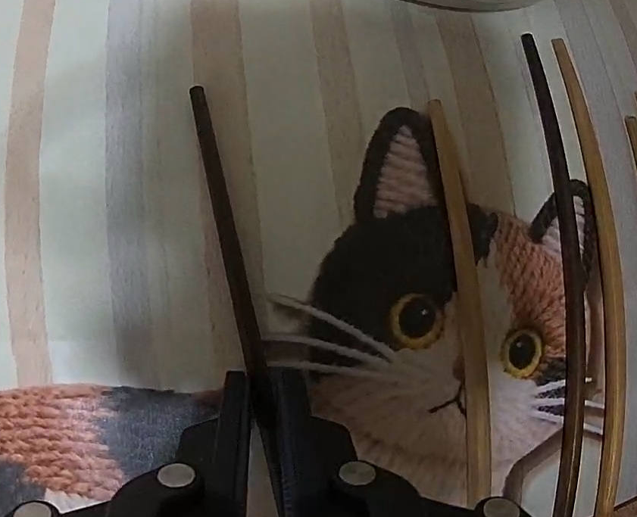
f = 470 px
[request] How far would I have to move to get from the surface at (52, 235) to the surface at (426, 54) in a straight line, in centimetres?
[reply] 13.4 cm
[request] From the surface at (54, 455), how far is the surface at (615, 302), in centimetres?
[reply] 19.8 cm
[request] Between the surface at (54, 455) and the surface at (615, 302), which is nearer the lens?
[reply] the surface at (54, 455)
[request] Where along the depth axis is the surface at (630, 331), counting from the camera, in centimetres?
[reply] 14.7 cm
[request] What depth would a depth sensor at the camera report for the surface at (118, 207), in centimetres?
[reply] 12.6 cm
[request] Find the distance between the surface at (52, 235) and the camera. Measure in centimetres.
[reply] 12.3 cm
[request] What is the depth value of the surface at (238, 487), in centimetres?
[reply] 7.4 cm
